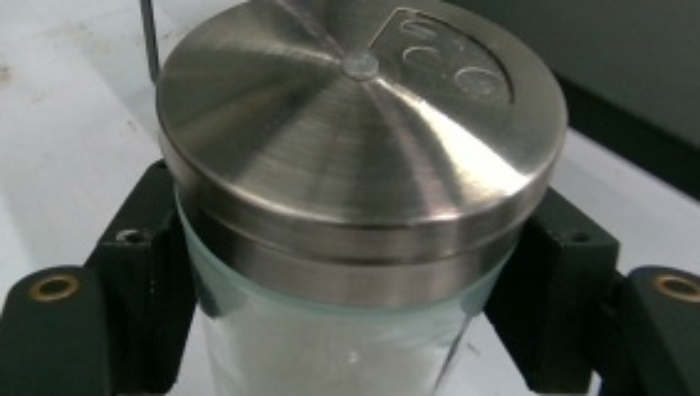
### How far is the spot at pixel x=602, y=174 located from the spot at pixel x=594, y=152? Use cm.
2.2 centimetres or so.

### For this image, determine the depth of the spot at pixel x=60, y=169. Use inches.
11.7 inches, roughly.

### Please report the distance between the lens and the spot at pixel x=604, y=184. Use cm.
The spot at pixel x=604, y=184 sits about 35.0 centimetres away.

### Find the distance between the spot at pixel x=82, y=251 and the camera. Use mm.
The depth is 261 millimetres.

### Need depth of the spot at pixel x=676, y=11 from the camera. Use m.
Its depth is about 0.183 metres.

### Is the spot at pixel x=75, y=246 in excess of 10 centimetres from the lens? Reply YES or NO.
YES.

